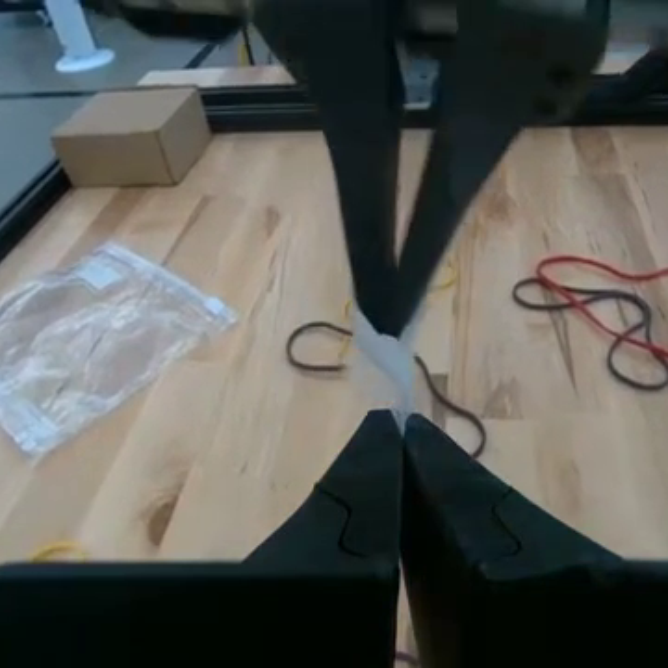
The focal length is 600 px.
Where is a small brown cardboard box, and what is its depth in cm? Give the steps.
Location: (128, 141)
Endpoints: (52, 139), (208, 134)
Size in the image = sqrt((208 - 52)^2 + (139 - 134)^2) = 156 px
Physical size: about 14.1 cm
Depth = focal length * physical size / size in the image = 600 * 14.1 / 156 = 54.2 cm
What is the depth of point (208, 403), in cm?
35.1
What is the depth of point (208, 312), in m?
0.410
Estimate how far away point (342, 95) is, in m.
0.129
